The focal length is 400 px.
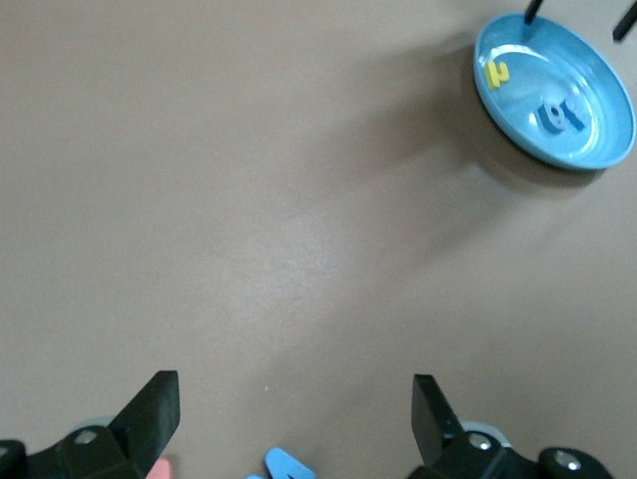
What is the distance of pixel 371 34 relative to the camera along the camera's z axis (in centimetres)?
39.5

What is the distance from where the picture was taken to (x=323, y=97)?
0.349 metres

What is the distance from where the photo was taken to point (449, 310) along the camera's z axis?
307mm

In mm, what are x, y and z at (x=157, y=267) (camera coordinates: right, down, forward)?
(-105, 18, 259)

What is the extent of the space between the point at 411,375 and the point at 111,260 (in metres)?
0.216

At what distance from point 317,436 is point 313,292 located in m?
0.093

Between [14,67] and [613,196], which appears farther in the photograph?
[613,196]

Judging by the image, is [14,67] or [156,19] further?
[156,19]

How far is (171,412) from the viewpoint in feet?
0.473

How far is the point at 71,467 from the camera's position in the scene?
0.091m

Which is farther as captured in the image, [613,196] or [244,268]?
[613,196]

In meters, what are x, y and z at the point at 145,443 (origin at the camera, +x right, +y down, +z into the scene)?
(-0.054, 0.064, 0.123)

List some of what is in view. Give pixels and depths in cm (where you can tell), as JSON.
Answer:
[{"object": "blue plate", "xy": [595, 86], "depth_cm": 43.5}, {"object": "red letter", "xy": [158, 471]}, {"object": "blue letter", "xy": [288, 469], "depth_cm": 23.0}]

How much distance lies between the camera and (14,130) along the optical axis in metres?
0.265

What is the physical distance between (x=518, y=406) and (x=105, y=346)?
29.0 centimetres

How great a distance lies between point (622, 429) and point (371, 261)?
243mm

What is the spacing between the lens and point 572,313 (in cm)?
34.0

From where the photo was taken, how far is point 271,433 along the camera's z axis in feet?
0.792
